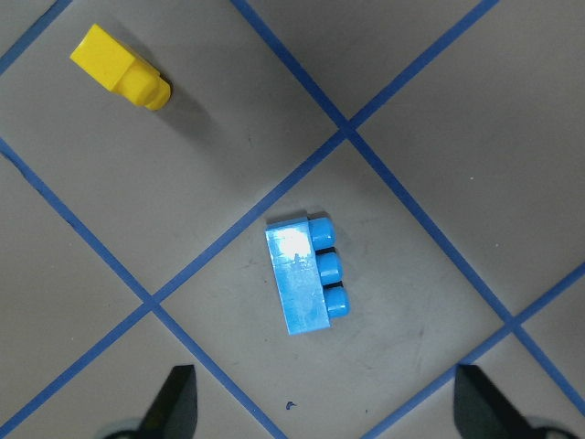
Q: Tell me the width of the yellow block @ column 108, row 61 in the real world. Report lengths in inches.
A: 1.3
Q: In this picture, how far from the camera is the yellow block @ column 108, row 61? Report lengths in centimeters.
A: 30.3
